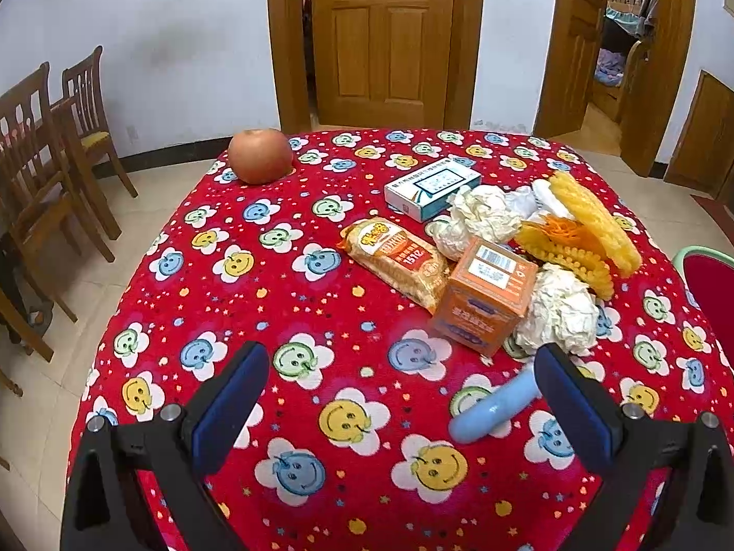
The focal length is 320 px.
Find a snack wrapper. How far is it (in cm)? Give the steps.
Location: (387, 249)
Edge pixels: (382, 279), (412, 234)
Apparent size = √((412 − 382)² + (279 − 234)²) = 54 px
Real size ≈ 4.1 cm
Distance from the camera = focal length × real size ÷ apparent size = 320 × 4.1 ÷ 54 = 24.3 cm
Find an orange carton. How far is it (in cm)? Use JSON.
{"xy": [488, 292], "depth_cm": 15.8}
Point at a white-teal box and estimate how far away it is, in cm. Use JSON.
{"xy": [422, 191], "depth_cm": 28.8}
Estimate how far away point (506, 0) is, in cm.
103.8
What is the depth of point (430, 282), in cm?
21.5
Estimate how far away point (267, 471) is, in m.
0.129
